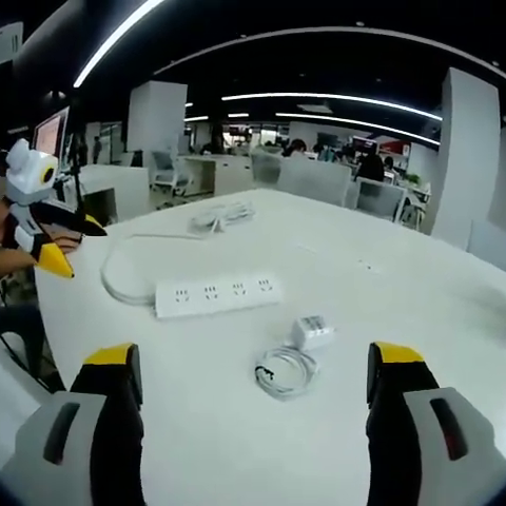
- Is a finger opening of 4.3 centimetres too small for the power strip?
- yes
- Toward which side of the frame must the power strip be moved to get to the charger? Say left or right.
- right
